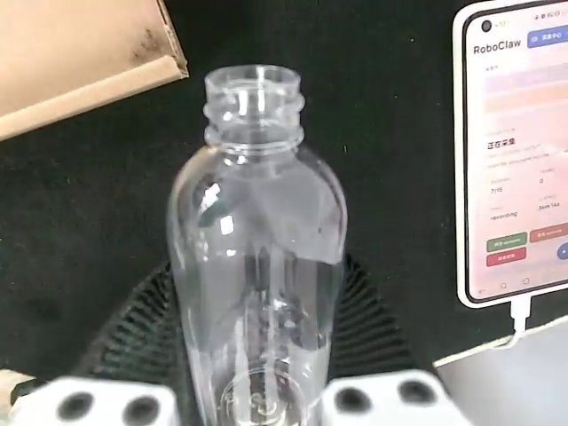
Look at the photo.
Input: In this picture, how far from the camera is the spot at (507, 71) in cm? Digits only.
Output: 20.2
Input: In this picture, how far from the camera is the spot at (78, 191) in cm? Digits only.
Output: 19.8
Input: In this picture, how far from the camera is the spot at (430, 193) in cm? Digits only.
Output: 22.2
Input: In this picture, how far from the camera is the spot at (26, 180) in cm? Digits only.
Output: 19.3
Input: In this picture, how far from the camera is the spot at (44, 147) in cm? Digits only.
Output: 19.0
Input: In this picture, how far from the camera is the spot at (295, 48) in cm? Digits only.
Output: 19.0
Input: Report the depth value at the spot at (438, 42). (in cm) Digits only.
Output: 19.7
